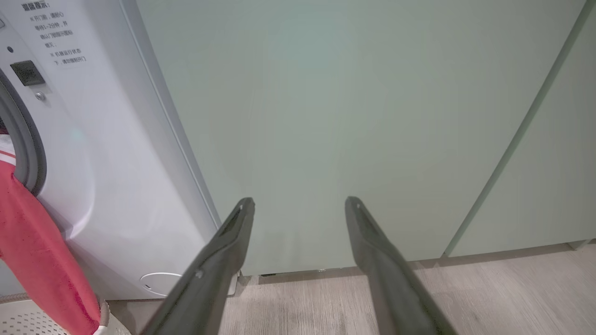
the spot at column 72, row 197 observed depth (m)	0.318
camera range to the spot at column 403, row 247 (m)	0.453
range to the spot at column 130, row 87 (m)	0.217
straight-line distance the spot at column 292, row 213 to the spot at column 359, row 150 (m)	0.143
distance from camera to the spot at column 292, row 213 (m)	0.361
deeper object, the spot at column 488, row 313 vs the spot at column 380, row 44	spot at column 488, row 313
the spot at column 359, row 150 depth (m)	0.294
